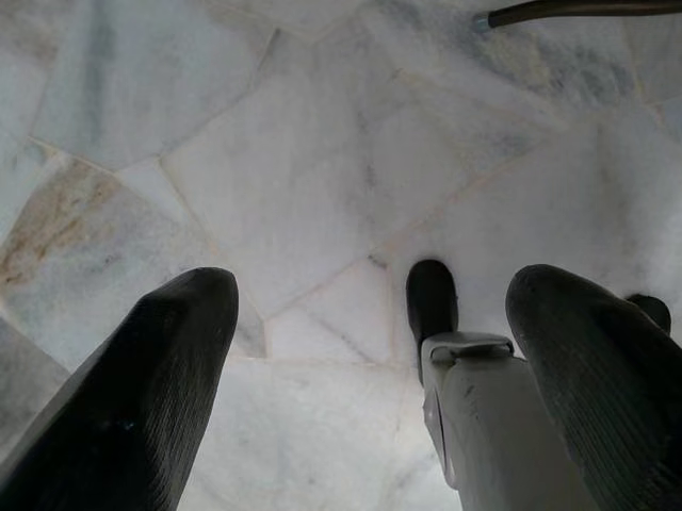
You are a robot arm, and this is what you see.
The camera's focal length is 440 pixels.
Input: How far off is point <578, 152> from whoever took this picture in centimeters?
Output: 62.7
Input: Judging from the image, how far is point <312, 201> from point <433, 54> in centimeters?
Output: 28.5
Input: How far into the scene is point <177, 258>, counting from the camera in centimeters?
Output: 71.0
